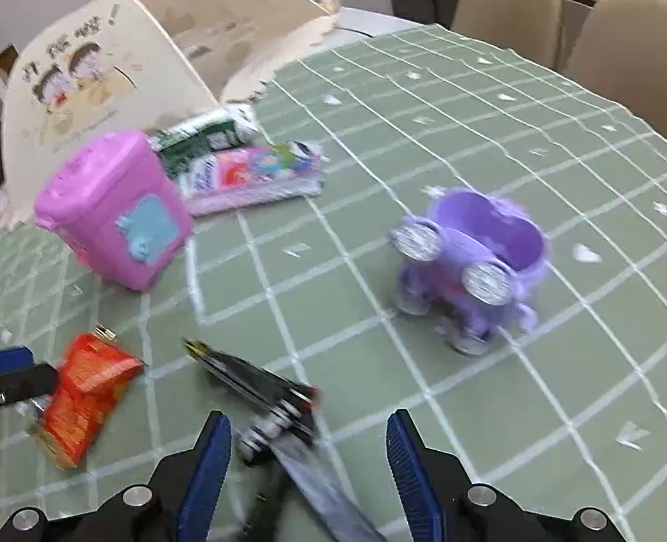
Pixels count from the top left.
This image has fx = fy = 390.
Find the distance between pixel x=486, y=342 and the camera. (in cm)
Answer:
Estimated at 17.8 cm.
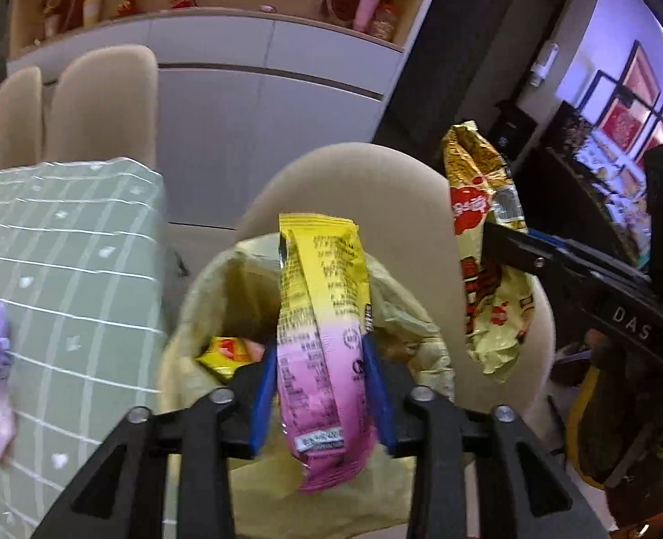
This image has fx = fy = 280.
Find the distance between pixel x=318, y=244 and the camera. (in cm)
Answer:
Estimated at 13.4 cm.
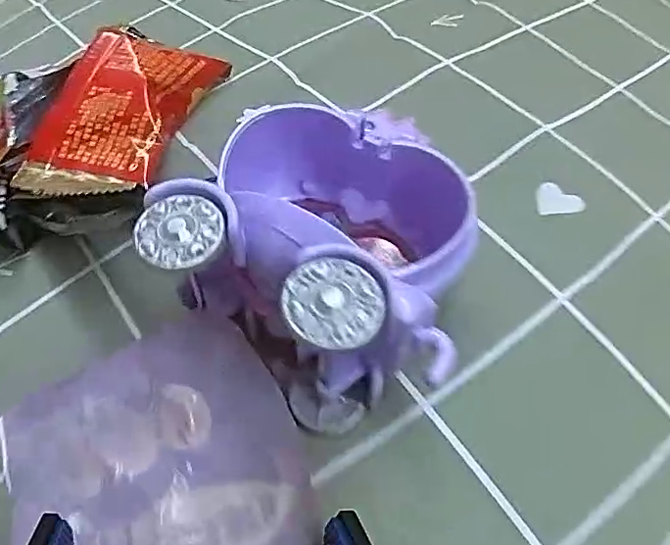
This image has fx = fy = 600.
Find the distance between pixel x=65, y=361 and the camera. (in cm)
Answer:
Estimated at 16.1 cm.
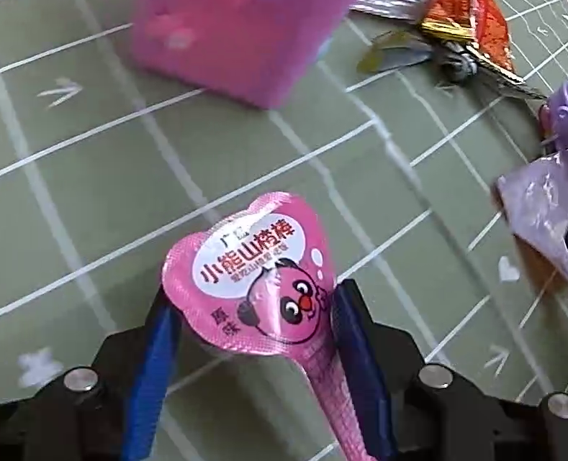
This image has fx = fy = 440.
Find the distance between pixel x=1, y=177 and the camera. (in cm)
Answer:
Estimated at 13.5 cm.
